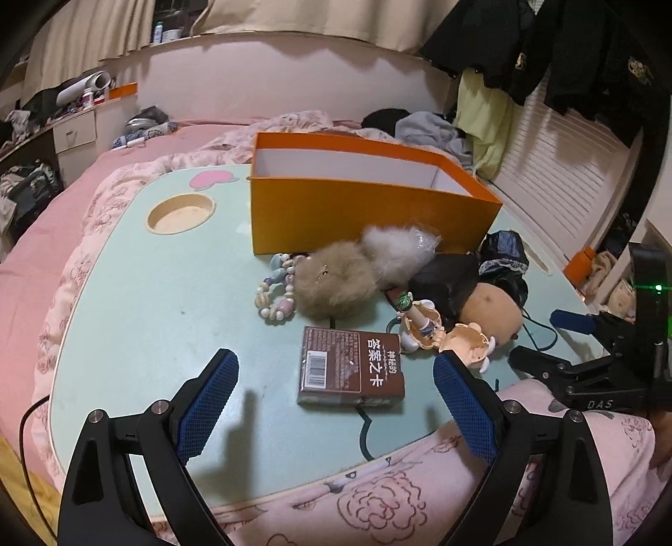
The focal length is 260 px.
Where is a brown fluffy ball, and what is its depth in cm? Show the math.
Position in the image: (334, 281)
Edge pixels: (295, 301), (370, 264)
Apparent size = √((370 − 295)² + (301 − 264)²) = 84 px
True size ≈ 5.5 cm
Depth = focal length × true size ÷ apparent size = 260 × 5.5 ÷ 84 = 17.0 cm
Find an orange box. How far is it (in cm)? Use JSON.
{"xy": [318, 188], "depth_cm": 16.8}
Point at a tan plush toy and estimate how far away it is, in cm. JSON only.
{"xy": [491, 308], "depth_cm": 16.2}
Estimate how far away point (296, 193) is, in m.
0.167
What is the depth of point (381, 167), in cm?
29.8
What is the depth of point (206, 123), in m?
1.119
